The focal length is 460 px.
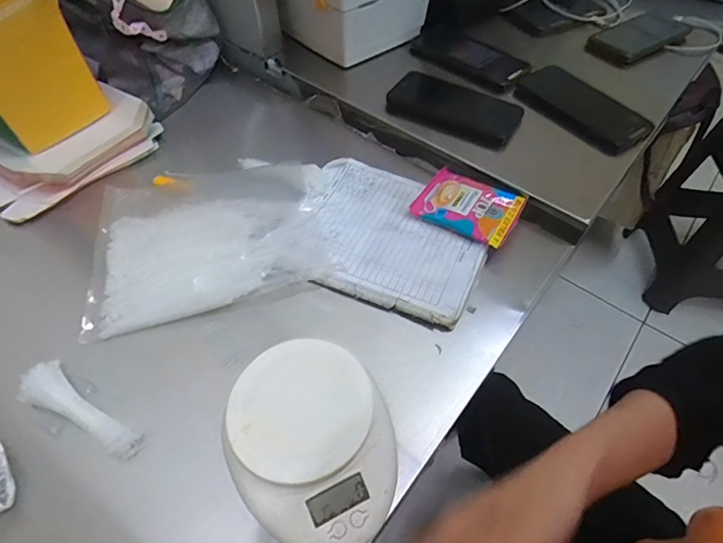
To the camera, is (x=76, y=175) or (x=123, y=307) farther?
(x=76, y=175)

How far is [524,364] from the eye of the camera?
1.315m

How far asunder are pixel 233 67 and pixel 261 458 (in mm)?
591

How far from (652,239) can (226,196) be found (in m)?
1.371

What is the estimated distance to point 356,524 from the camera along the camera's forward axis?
0.319 meters

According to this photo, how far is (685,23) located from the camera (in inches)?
26.82

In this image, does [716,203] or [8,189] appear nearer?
[8,189]

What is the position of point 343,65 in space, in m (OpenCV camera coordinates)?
(-0.026, -0.296, 0.653)

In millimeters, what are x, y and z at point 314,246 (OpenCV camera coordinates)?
(-47, -26, 473)

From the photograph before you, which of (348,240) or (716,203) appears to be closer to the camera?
(348,240)

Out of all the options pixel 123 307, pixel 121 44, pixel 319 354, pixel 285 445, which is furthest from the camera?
pixel 121 44

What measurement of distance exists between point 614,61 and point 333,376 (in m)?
0.660

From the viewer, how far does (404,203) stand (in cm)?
51.2

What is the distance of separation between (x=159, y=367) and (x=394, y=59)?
0.534m

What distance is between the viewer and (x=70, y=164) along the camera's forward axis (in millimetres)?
567

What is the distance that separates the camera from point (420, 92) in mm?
595

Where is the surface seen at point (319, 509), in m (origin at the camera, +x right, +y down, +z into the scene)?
(-0.028, 0.162, 0.321)

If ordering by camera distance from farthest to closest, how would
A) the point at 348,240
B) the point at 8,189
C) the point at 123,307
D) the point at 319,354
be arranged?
the point at 8,189
the point at 348,240
the point at 123,307
the point at 319,354

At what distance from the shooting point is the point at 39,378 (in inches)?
14.72

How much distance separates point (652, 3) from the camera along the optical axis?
2.467 feet

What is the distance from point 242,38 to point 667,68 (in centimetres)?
65.3

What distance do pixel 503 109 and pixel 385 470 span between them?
0.455 metres

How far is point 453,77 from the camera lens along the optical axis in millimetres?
645
